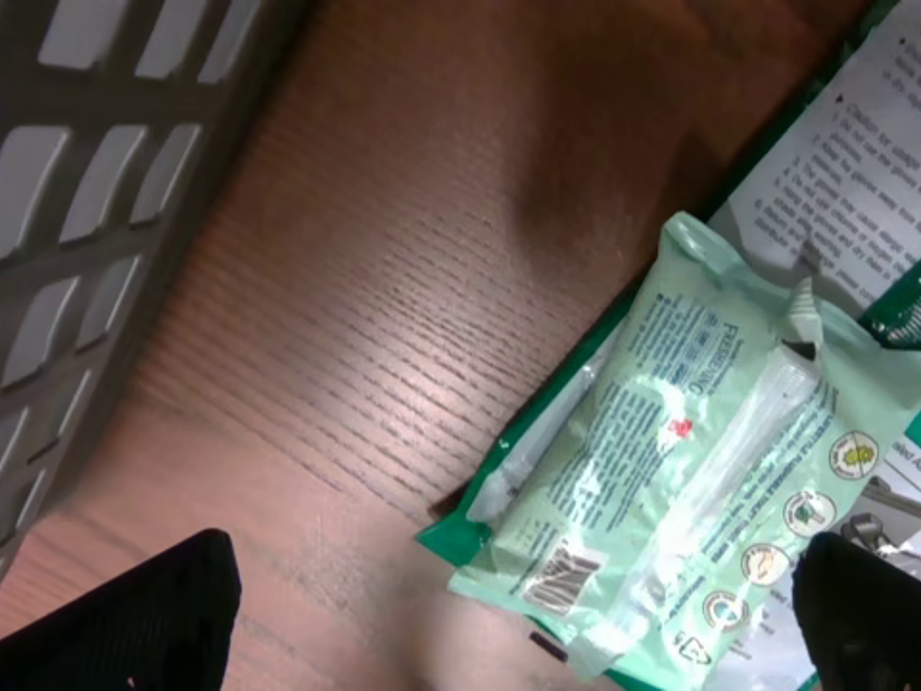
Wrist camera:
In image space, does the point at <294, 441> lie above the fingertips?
Yes.

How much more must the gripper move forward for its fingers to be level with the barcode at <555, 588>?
60 mm from the fingertips.

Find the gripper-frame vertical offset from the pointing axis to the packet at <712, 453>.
Move the gripper 25 mm down.

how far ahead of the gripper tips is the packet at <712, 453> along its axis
The packet at <712, 453> is 64 mm ahead.

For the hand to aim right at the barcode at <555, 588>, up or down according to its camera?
Down, toward the barcode at <555, 588>.

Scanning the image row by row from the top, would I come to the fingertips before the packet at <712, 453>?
No.

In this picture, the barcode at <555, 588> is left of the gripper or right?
Going by the photo, right.

